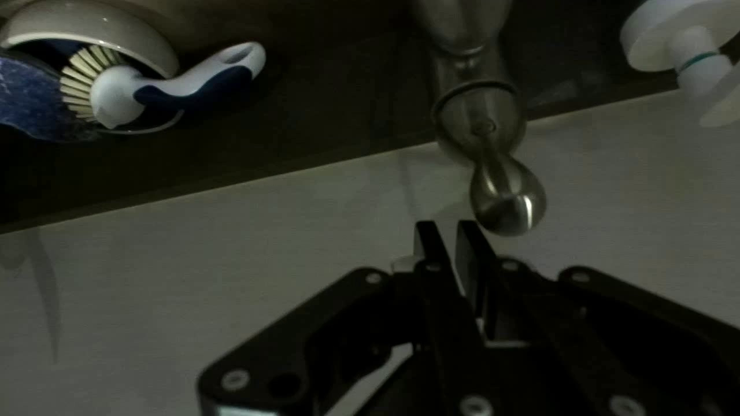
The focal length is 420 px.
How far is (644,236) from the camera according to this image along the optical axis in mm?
305

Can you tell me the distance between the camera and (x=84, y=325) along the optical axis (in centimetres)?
39.9

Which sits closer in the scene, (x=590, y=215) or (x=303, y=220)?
(x=590, y=215)

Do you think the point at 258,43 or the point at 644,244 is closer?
the point at 644,244

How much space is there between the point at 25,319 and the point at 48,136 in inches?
7.72

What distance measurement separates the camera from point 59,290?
416 millimetres

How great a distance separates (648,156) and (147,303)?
436 mm

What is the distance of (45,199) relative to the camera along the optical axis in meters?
0.437

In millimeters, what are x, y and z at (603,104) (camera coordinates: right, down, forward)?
(177, -81, 326)

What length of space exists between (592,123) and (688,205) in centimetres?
8.8

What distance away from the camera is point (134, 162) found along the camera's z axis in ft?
1.361

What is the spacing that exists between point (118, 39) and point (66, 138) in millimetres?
115

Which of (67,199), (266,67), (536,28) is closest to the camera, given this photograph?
(536,28)

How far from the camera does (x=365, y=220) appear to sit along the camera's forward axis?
1.177 ft

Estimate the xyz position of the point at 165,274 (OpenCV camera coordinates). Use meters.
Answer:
(-0.192, 0.061, 0.393)

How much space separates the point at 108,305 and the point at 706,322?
44.7cm

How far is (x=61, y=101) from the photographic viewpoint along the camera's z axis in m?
0.341

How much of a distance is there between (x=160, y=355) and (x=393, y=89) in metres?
0.308

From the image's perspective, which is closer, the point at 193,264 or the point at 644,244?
the point at 644,244

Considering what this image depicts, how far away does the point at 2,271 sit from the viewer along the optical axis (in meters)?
0.442

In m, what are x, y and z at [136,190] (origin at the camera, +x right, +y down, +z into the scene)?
(-0.229, -0.018, 0.410)

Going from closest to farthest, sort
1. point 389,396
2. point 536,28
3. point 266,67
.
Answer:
point 389,396 → point 536,28 → point 266,67

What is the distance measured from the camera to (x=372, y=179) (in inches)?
14.35
